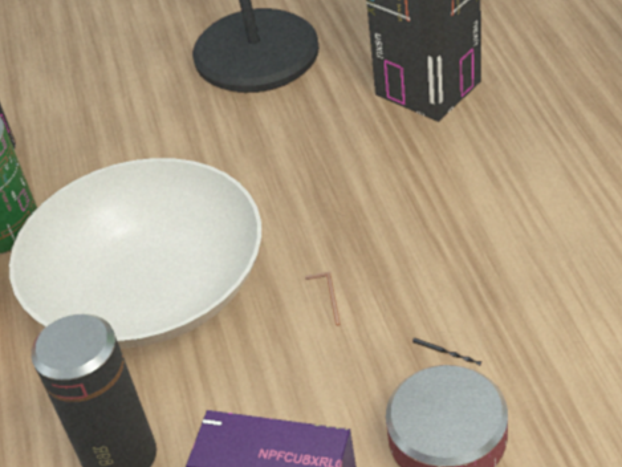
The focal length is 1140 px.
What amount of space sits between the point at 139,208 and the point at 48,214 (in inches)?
2.97

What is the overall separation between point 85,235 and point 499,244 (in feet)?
1.128

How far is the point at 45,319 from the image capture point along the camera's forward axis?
2.904 ft

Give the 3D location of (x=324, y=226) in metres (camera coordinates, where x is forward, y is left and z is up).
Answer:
(0.971, -0.011, 0.006)

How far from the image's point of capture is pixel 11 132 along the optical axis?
1074 mm

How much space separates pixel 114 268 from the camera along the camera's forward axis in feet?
3.146

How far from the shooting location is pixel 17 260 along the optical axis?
91.5cm

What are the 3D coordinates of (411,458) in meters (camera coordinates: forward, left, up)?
(0.766, -0.068, -0.152)

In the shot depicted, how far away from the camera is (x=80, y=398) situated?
0.735 m

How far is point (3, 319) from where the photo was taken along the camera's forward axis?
939mm

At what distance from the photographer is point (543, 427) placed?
805 mm

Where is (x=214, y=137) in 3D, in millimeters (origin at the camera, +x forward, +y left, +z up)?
(1068, 89, 89)

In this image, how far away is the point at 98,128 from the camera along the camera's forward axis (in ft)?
3.596

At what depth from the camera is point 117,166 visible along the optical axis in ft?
3.197
